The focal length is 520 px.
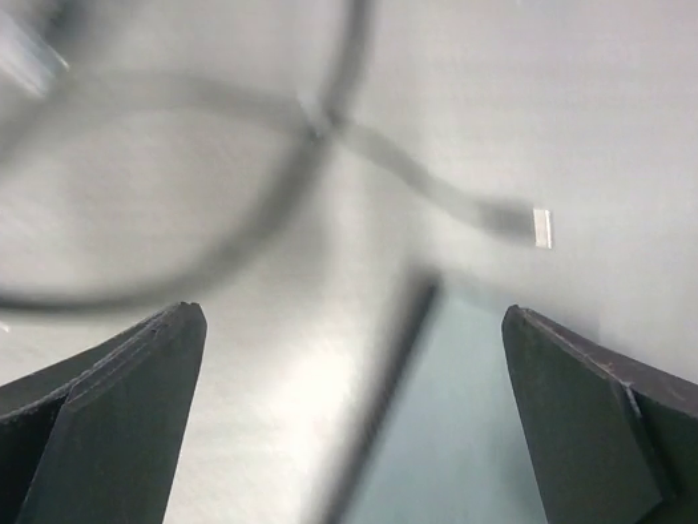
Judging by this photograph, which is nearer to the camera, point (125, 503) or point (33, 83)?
point (125, 503)

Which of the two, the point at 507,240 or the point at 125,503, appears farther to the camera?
the point at 507,240

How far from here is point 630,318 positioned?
10.50 inches

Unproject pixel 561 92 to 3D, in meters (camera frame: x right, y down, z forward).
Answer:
(0.102, -0.081, 0.245)

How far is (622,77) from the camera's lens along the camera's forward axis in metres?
0.249

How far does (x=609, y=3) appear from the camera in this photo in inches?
9.57

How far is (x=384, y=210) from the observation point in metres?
0.241

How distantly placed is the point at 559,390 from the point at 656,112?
0.686ft

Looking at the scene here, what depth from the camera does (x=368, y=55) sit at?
0.757ft

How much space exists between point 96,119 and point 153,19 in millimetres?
48

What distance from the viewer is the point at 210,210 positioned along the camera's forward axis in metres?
0.230

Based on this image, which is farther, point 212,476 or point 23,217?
point 212,476

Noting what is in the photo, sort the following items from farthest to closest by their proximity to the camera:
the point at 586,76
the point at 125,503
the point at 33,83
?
the point at 586,76, the point at 33,83, the point at 125,503

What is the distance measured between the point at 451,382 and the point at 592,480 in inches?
6.49

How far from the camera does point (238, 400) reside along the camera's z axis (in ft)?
0.798

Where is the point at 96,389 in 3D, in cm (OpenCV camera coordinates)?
(-4.3, 2.2, 9.0)

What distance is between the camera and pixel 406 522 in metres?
0.264

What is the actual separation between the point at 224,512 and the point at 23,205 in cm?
16.4

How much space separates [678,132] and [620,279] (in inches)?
3.16

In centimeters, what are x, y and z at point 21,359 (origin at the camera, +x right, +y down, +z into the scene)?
(-14.1, 4.2, 22.8)

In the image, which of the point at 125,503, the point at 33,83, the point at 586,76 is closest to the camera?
the point at 125,503

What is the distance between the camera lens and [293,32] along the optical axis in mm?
225

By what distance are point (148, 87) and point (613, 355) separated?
203 mm
